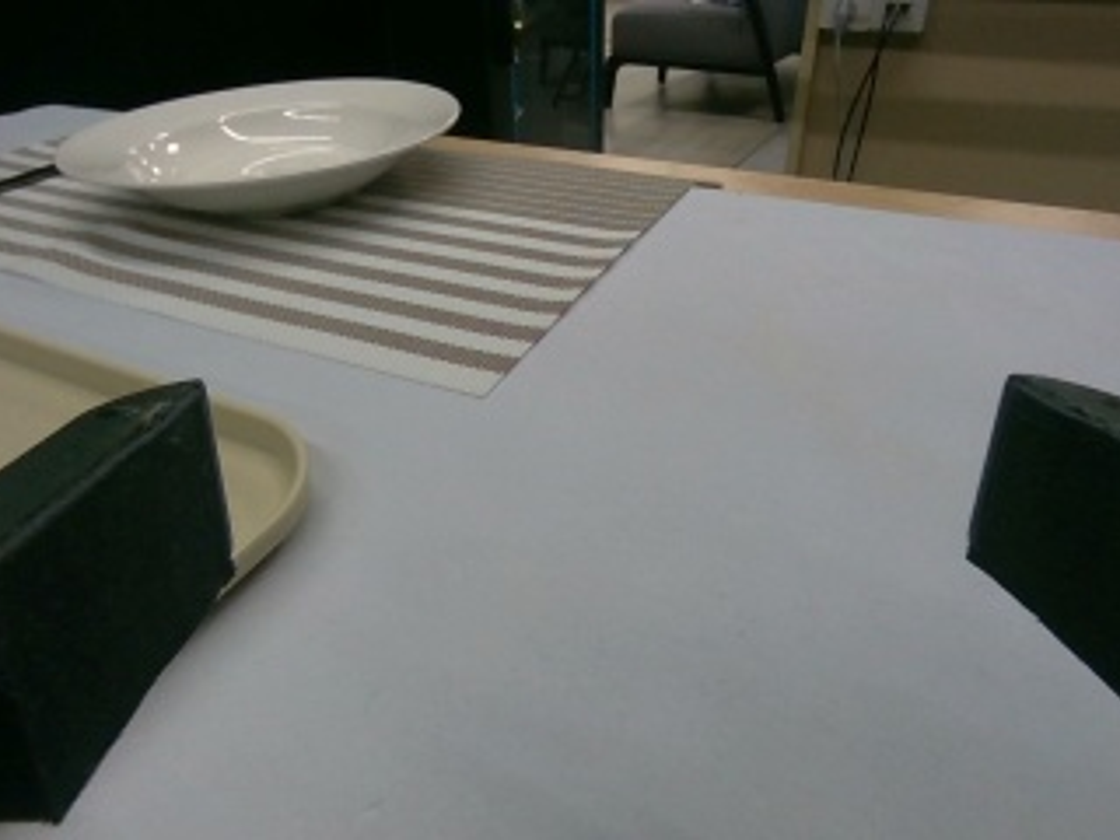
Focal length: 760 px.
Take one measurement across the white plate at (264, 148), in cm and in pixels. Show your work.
True span: about 18.6 cm
Edge pixels: (61, 169), (441, 131)
Span in the image = sqrt((441 - 61)^2 + (169 - 131)^2) = 382 px
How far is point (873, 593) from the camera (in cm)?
17.7
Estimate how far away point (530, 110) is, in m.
1.737
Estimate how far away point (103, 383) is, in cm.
25.2
